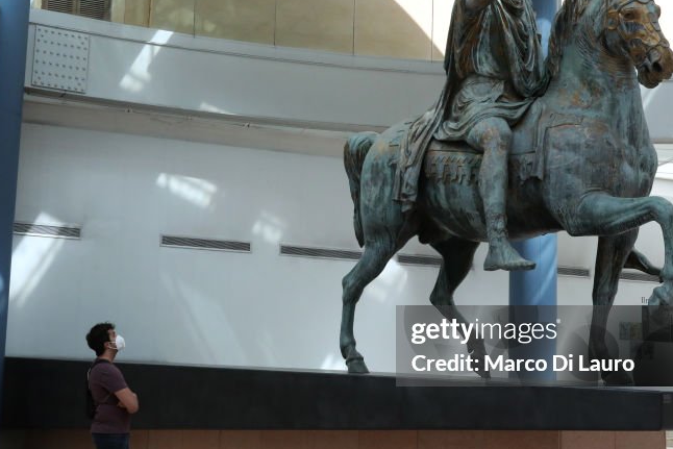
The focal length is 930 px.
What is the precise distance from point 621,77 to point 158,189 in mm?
9628

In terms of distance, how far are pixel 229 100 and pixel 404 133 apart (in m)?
7.03

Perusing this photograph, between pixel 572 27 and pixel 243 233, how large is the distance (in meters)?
9.27

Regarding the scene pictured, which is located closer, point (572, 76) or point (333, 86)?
point (572, 76)

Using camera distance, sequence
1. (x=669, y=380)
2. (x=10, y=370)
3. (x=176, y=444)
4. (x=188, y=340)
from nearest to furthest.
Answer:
(x=669, y=380) < (x=176, y=444) < (x=10, y=370) < (x=188, y=340)

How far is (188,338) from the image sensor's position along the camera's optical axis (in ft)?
47.0

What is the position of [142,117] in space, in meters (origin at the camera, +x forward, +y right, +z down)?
(14.44, -3.06, -1.69)

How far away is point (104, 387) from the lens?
231 inches

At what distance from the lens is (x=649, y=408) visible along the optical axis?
200 inches

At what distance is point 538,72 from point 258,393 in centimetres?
317

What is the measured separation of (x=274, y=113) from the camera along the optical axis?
14.1 metres

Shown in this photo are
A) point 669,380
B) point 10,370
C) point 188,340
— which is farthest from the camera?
point 188,340

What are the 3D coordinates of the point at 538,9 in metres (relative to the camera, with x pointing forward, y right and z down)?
(13.87, 2.97, -3.17)

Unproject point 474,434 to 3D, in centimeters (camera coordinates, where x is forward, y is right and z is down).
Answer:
(645, 95, 145)

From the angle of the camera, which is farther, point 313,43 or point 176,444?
point 313,43

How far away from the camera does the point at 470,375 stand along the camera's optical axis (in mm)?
7179

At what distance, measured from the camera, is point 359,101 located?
14.5m

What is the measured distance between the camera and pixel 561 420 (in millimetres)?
5358

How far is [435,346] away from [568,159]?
6.71 feet

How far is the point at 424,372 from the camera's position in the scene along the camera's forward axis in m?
6.96

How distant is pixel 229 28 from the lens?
14.7m

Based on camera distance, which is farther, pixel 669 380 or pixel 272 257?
pixel 272 257

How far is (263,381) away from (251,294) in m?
7.77
